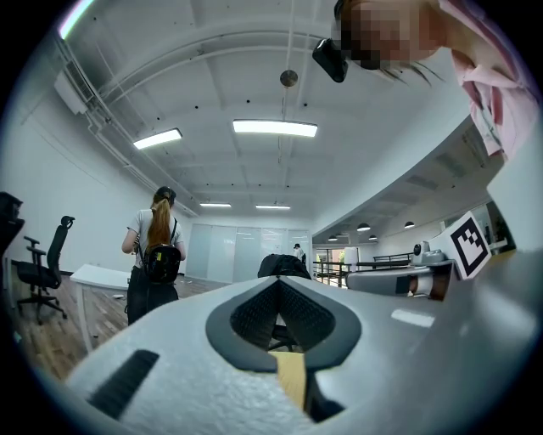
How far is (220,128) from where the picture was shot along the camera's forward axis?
2.371 meters

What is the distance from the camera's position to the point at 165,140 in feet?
5.242

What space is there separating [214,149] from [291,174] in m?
2.379

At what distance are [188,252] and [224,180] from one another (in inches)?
128.51

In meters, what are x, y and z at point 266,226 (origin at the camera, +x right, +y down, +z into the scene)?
(-0.315, 0.432, 5.193)

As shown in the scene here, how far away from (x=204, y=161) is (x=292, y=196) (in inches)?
136.36

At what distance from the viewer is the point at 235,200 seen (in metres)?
5.441

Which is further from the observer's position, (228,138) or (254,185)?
(254,185)

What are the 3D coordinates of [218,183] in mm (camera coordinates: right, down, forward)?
(-2083, -1188, 4456)

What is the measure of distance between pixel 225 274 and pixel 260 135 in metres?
4.626

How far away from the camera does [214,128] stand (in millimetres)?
2347

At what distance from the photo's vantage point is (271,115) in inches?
84.44

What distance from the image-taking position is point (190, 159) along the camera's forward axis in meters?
3.173

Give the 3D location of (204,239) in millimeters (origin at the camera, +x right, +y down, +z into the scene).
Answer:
(-2855, 956, 4826)

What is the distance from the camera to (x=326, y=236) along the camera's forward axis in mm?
5757

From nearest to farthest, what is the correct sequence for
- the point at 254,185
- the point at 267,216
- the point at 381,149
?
the point at 381,149 → the point at 254,185 → the point at 267,216

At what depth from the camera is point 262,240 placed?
4.934m

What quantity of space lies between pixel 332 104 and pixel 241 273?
5.410 meters

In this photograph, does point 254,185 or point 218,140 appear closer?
point 218,140

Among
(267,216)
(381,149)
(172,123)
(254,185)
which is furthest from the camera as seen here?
(267,216)

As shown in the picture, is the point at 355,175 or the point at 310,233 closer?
the point at 355,175

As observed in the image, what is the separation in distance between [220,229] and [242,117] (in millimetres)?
4158

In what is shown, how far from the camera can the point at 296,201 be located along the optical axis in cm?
544.2
